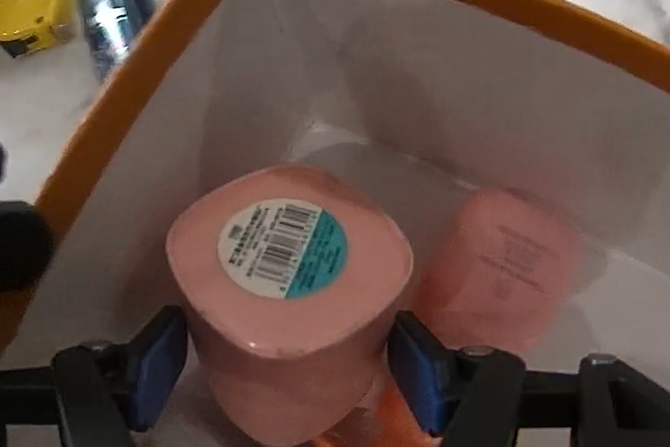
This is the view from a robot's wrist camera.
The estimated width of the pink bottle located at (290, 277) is 2.1 inches.
